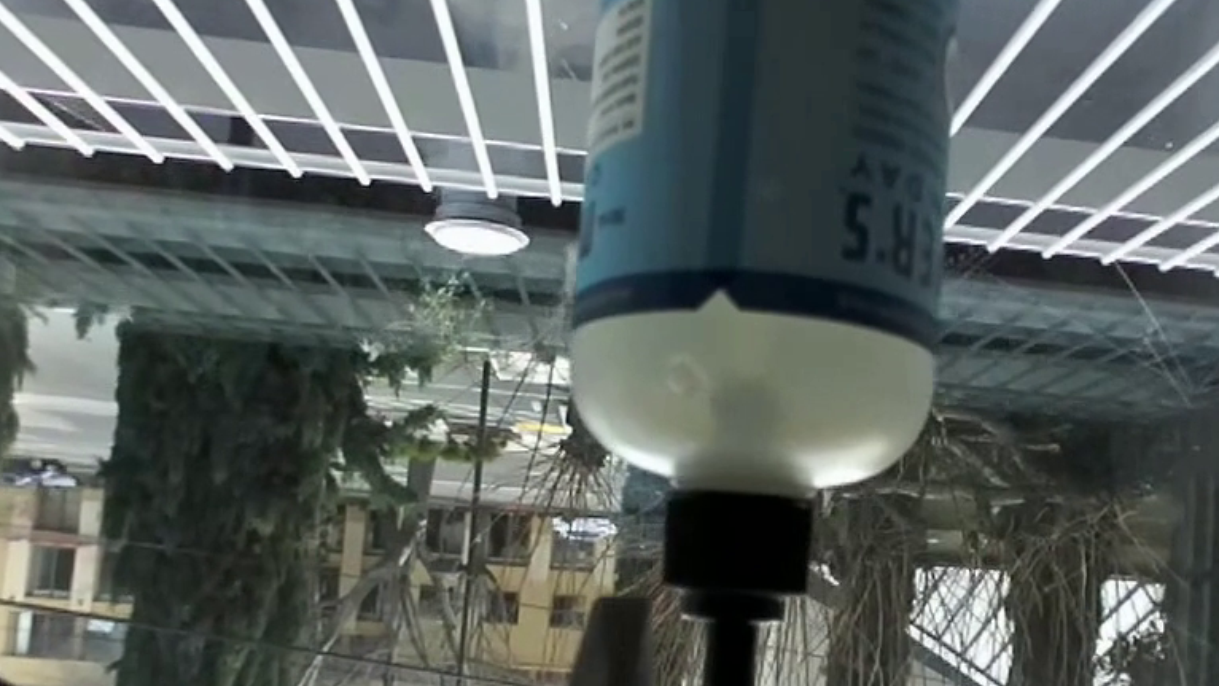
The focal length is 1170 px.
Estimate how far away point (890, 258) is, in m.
0.193
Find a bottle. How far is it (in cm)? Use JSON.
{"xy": [767, 115], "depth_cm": 18.8}
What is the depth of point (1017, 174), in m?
0.405
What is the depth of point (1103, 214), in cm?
43.4
